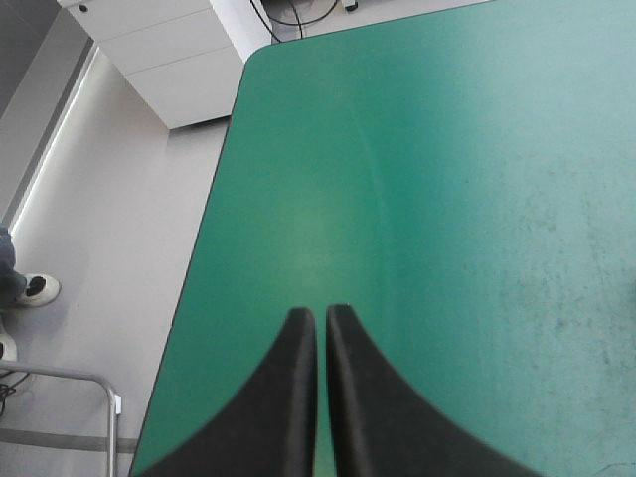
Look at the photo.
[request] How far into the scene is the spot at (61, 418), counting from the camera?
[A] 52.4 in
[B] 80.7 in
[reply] A
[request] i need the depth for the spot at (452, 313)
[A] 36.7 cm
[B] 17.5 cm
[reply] A
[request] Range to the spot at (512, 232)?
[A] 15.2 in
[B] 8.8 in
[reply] A
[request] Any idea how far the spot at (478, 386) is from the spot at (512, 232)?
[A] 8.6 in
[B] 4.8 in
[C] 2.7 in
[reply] B
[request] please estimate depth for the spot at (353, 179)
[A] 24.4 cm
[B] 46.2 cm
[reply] B
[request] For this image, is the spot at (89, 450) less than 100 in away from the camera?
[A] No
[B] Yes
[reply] B
